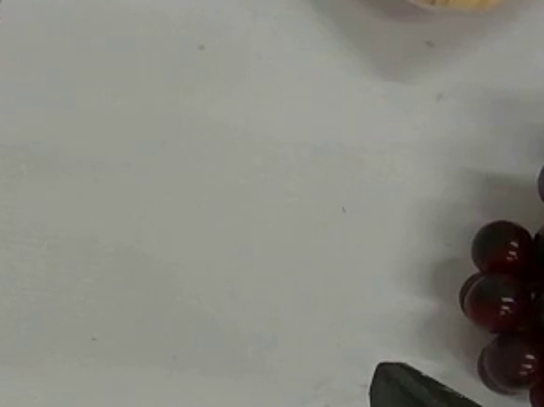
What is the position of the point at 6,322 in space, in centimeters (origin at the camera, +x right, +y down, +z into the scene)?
(-11.2, 5.0, 29.1)

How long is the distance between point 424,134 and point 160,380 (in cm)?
14.7

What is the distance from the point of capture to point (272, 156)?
0.310 metres

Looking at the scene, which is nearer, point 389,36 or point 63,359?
point 63,359

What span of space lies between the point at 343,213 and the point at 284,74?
6.7cm

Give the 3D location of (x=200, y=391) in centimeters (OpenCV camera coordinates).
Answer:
(-2.8, 7.4, 27.9)

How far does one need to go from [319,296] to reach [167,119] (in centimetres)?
10.2

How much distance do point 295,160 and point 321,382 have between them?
0.092 metres

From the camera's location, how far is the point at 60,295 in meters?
0.294

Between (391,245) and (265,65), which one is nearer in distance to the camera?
(391,245)

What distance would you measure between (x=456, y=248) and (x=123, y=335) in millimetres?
137

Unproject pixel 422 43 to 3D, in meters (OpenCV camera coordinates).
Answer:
(0.062, -0.066, 0.323)

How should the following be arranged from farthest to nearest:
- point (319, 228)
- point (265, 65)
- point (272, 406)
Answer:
1. point (265, 65)
2. point (319, 228)
3. point (272, 406)

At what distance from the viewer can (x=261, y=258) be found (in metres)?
0.296

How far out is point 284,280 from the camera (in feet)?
0.959

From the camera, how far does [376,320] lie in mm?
286

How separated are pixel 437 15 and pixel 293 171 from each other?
91 mm

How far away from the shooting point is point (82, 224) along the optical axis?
30.3 centimetres

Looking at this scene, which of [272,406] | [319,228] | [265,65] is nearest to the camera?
[272,406]

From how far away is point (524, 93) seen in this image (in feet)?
1.029

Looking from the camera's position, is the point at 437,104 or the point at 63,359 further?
the point at 437,104

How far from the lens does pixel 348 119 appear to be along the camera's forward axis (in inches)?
12.34

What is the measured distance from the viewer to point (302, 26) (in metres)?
0.328
